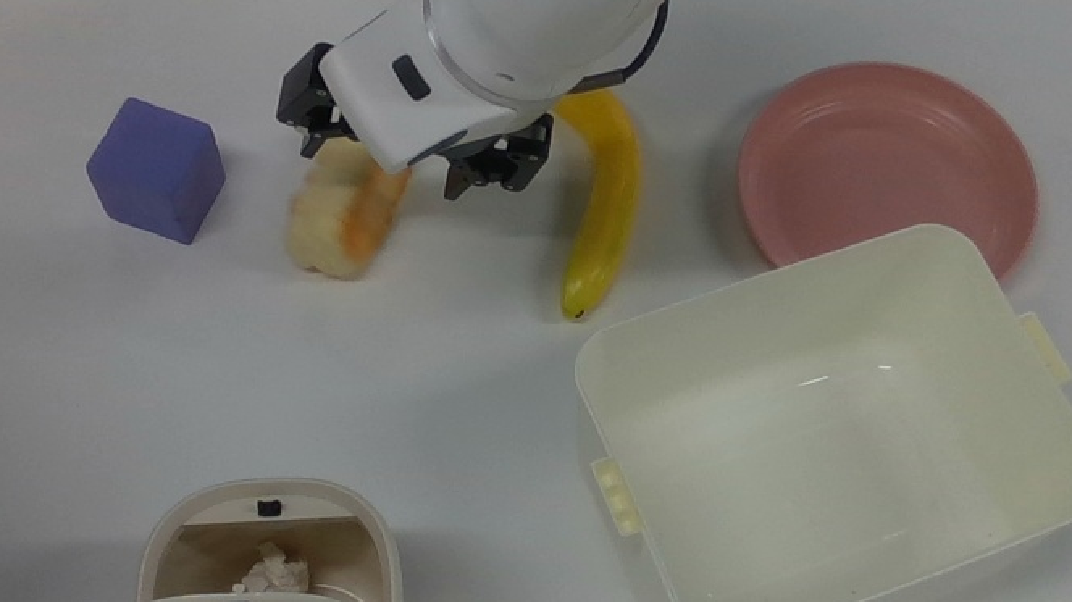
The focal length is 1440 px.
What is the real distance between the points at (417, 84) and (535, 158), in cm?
14.9
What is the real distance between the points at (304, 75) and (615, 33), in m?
0.234
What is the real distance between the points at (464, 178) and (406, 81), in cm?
18.9
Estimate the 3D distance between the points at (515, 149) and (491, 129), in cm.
11.5
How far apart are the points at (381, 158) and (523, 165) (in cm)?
16.1
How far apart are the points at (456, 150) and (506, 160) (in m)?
0.099
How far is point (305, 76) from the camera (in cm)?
78.6
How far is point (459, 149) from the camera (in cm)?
75.8
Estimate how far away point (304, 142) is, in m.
0.853
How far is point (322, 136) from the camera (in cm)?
82.6
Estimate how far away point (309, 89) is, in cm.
77.0
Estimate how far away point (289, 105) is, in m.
0.794
